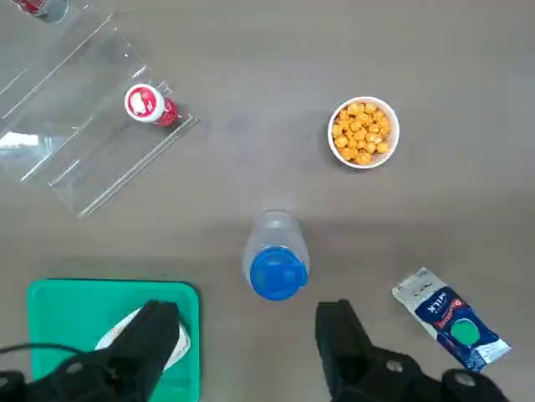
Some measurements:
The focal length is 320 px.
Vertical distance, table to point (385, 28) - 0.0 in
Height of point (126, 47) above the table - 0.0 in
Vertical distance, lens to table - 24.0 in
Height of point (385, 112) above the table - 2.2 in
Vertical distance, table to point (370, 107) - 2.1 in
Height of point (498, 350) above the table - 7.9 in
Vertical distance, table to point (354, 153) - 2.2 in
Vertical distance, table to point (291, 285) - 9.7 in
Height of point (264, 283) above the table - 9.7 in
